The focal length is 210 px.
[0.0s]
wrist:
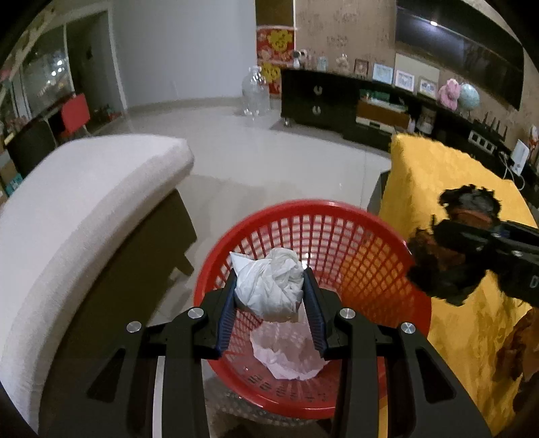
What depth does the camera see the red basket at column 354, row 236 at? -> 8.8 inches
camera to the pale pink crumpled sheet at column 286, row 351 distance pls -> 9.7 inches
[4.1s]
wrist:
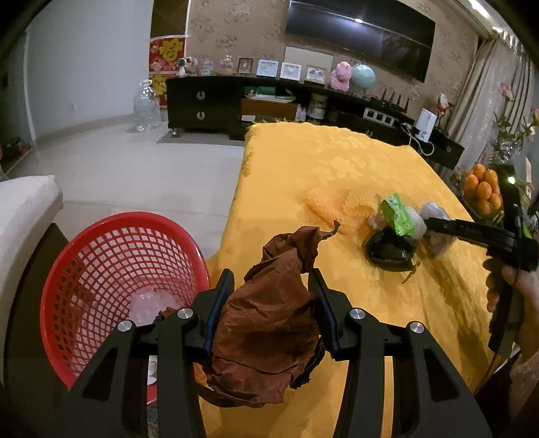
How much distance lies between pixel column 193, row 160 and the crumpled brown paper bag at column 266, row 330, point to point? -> 44.9 inches
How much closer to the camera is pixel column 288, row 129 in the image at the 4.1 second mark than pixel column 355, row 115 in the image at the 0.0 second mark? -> 25.6 inches
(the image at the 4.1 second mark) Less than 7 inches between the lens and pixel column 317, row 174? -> nope
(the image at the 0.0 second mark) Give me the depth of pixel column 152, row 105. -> 85.4 inches
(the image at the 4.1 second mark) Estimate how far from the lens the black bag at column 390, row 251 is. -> 7.6 inches
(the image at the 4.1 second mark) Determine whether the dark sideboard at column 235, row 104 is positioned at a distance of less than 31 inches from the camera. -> nope
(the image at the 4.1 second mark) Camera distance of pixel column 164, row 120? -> 59.3 inches
